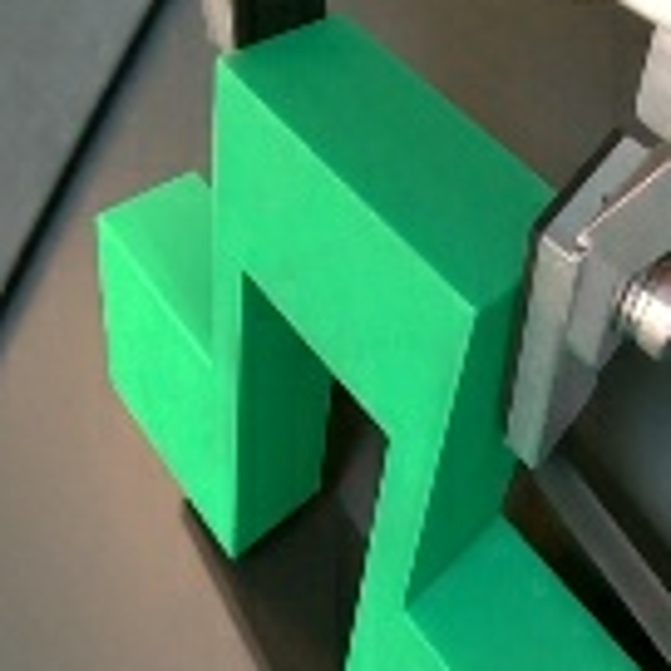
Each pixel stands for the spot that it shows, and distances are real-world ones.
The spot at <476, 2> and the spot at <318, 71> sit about 10.5cm from each other.
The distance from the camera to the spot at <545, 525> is 18.6cm.
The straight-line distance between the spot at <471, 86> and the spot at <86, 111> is 16.3cm.
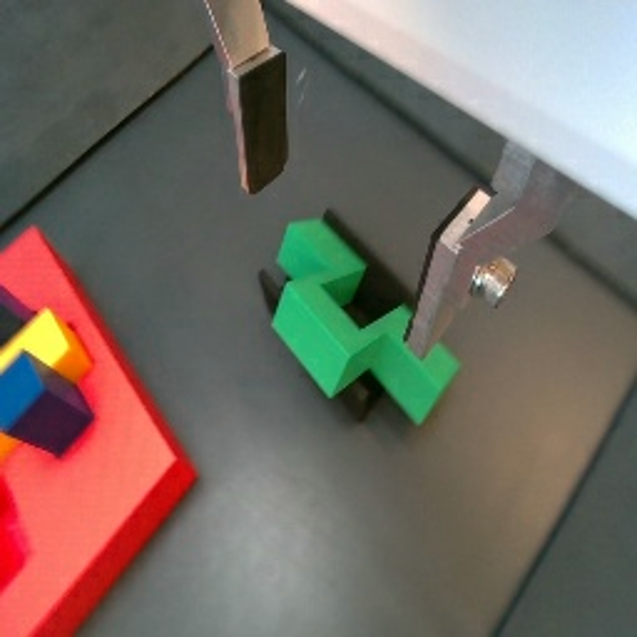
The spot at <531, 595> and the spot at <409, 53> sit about 30.1cm from each other.
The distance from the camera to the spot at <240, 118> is 14.4cm.
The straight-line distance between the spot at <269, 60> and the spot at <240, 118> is 1.9cm.
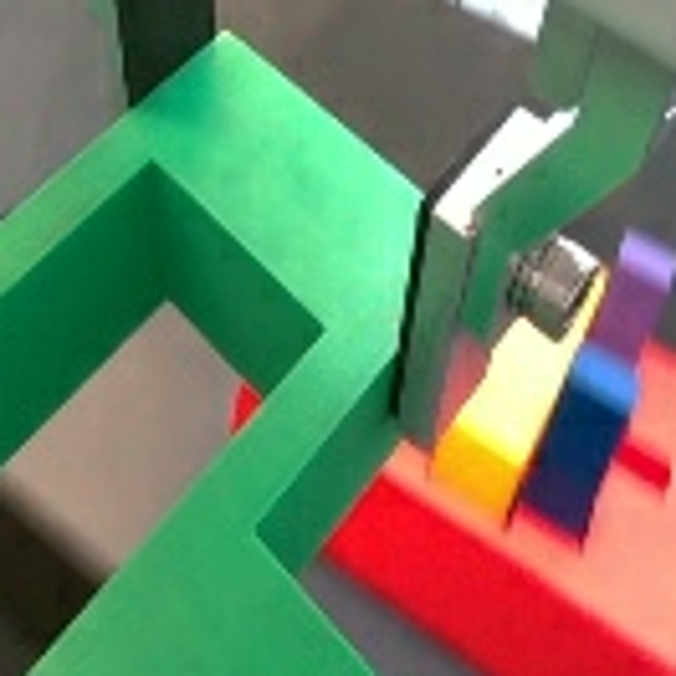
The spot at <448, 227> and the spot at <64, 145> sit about 51.7cm from each other.
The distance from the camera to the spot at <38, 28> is 58.2cm.
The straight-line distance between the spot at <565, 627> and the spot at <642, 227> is 31.6cm.
